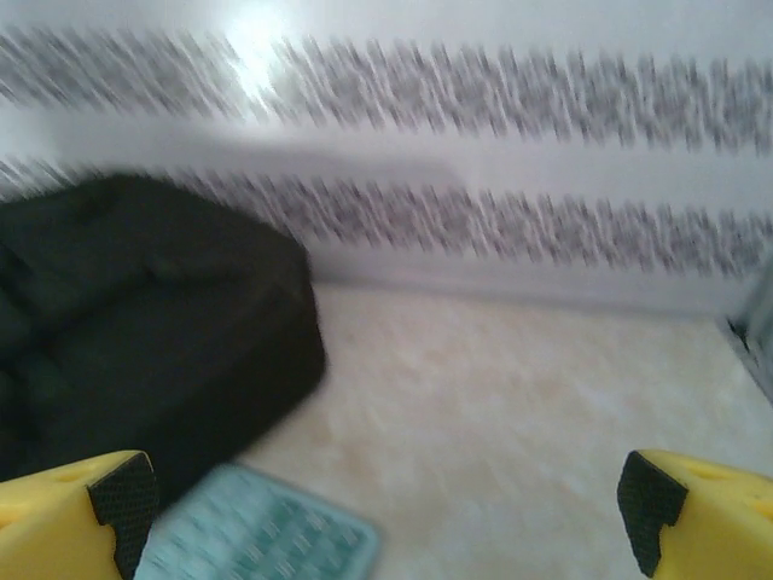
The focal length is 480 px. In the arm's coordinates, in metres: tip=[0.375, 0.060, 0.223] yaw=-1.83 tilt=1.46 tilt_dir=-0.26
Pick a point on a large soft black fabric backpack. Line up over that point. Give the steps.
Large soft black fabric backpack: pixel (160, 331)
Where the gripper would land: below the picture
Offset right in the picture: about -0.144 m
Offset up in the picture: about 0.185 m
Picture right, in the arm's axes = (cos(yaw), sin(yaw)) = (cos(-1.83), sin(-1.83)) = (-0.256, -0.967)
Picture up, in the arm's axes = (-sin(yaw), cos(yaw)) = (0.967, -0.256)
Move = offset right * picture right + offset up * picture up = -0.144 * (-0.256, -0.967) + 0.185 * (0.967, -0.256) = (0.216, 0.092) m
New position = tip + move = (0.375, 0.060) + (0.216, 0.092) = (0.591, 0.152) m
Length of the move = sqrt(0.216^2 + 0.092^2) = 0.235 m
Lined up before moving (within 0.02 m)? 0.235 >= 0.02, so no
